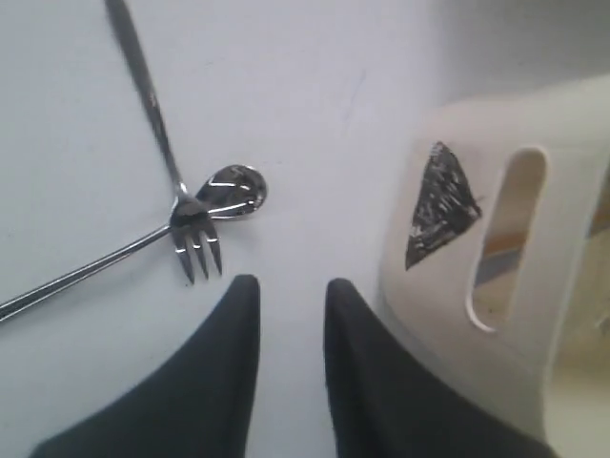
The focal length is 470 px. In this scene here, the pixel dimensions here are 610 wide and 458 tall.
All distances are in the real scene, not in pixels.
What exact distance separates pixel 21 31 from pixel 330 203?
0.186 metres

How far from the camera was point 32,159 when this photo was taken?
0.240m

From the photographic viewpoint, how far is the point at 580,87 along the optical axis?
19.5 cm

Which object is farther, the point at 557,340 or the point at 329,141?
the point at 329,141

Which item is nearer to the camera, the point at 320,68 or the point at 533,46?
the point at 320,68

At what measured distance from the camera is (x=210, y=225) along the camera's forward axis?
0.267 m

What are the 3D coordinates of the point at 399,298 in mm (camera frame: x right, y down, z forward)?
(58, 54, 286)

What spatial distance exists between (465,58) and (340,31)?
90 millimetres

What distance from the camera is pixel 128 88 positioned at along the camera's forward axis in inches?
9.89

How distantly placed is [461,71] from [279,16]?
126 mm

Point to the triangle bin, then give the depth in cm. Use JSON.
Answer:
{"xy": [448, 204], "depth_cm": 24.9}

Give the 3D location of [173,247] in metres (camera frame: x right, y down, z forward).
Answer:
(-0.073, 0.021, 0.263)

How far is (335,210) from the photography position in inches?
11.43

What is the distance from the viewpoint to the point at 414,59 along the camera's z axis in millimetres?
300

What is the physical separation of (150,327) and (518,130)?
213 millimetres

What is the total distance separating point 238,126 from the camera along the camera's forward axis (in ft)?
0.882

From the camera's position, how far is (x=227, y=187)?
0.268m

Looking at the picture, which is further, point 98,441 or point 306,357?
point 306,357
